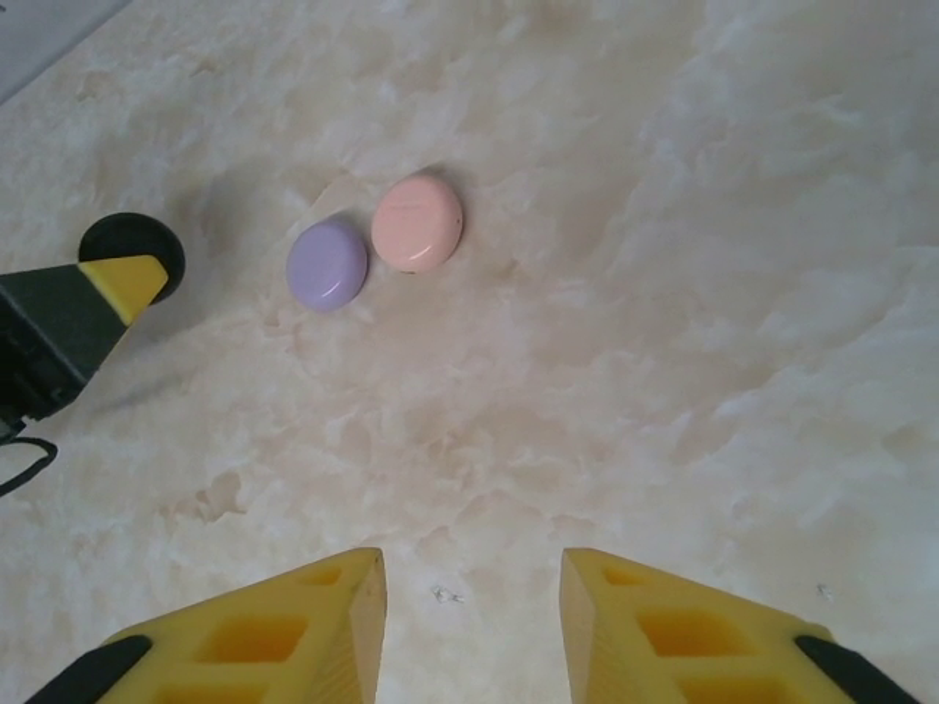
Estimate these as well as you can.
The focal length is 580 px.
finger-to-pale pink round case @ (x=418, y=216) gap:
21.6 cm
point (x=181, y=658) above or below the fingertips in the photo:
below
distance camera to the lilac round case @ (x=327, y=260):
30.5 cm
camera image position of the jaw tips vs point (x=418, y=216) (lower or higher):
lower
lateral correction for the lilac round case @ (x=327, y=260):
left
